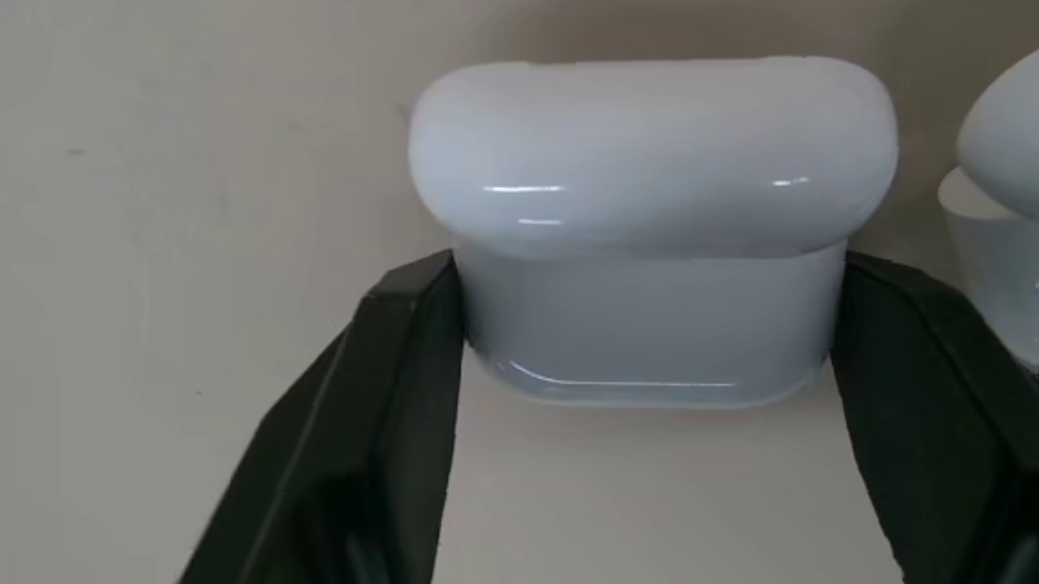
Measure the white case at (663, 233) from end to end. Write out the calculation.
True size ≈ 4.3 cm
Endpoints: (456, 239), (856, 229)
Size in pixels = √((856 - 456)² + (239 - 229)²) = 400 px
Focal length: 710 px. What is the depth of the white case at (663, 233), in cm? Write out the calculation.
Depth = focal length · true size / size in pixels = 710 · 4.3 / 400 = 7.6 cm
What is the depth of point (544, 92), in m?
0.073
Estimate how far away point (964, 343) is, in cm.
7.1
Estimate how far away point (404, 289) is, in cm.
8.4
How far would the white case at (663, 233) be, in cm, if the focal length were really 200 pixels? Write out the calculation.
Depth = focal length · true size / size in pixels = 200 · 4.3 / 400 = 2.1 cm
